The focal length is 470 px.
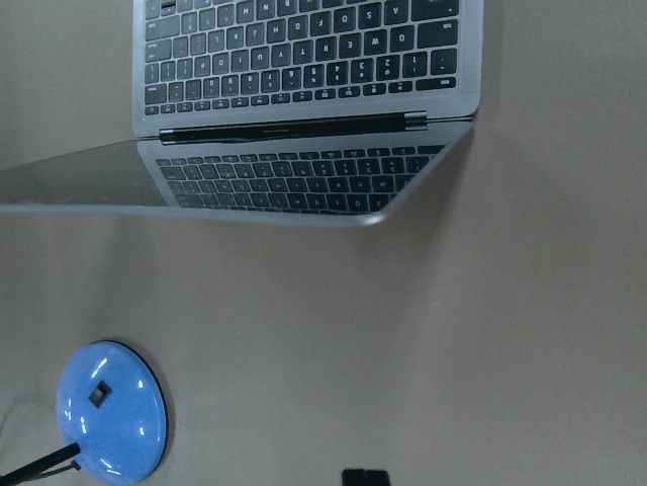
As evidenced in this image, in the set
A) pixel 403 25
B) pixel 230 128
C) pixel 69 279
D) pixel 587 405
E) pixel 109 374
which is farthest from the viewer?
pixel 69 279

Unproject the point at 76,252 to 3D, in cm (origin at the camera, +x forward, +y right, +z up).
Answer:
(48.5, -25.8, -1.2)

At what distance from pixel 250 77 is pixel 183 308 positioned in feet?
0.692

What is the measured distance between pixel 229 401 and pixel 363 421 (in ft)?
0.408

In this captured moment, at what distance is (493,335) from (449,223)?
81mm

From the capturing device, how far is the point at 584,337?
290 millimetres

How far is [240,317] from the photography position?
0.401 metres

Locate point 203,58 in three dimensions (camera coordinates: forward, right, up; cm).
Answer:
(39.3, -10.2, 15.4)

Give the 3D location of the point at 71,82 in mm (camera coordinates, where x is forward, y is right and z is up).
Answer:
(477, -259, 162)

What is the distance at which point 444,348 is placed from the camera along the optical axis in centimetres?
32.8

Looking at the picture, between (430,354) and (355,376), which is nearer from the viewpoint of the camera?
(430,354)

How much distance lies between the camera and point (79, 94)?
47.2cm

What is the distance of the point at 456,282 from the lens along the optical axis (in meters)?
0.322

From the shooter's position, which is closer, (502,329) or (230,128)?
(502,329)

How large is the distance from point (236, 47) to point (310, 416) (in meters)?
0.304

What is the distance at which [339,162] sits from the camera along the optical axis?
0.228 metres

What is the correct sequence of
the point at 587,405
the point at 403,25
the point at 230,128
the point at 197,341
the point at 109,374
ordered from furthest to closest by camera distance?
1. the point at 109,374
2. the point at 197,341
3. the point at 230,128
4. the point at 403,25
5. the point at 587,405

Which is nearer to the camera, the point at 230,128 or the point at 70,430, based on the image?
the point at 230,128

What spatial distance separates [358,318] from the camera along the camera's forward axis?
1.162 feet

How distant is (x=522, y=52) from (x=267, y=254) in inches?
9.24

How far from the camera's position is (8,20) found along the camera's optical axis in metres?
0.516

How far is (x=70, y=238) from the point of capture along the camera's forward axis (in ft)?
1.602

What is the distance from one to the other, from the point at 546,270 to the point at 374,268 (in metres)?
0.115
